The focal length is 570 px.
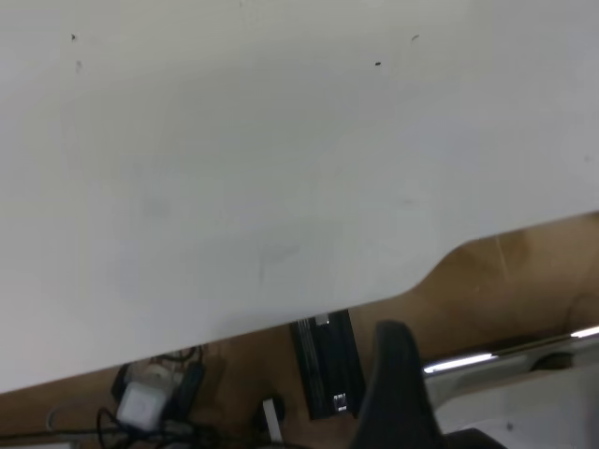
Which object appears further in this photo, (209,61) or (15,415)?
(15,415)

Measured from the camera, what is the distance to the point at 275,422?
99.4 centimetres

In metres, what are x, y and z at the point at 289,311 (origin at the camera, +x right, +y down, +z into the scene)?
(-0.011, 0.055, 0.391)

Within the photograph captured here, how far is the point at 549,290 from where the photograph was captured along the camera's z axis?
1.024 meters

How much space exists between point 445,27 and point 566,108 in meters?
0.102

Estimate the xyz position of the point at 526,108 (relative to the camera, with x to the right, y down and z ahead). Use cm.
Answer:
(15.4, -8.6, 40.4)

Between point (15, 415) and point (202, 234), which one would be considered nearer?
point (202, 234)

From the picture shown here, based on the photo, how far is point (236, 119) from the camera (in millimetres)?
404

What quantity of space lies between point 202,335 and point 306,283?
3.09 inches

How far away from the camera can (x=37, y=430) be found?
1.043m

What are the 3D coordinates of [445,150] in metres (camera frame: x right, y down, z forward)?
(0.098, -0.057, 0.401)

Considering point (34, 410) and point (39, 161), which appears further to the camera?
point (34, 410)

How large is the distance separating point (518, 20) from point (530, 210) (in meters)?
0.135

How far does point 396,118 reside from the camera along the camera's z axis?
1.323ft

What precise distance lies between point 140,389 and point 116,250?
0.649 m

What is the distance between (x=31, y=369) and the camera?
38.7cm

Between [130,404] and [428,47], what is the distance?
31.45 inches

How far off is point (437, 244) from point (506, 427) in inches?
15.03

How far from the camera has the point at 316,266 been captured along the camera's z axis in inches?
15.52

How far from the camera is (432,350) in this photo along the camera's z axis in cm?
101.3

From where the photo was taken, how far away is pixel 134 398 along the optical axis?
0.970 meters
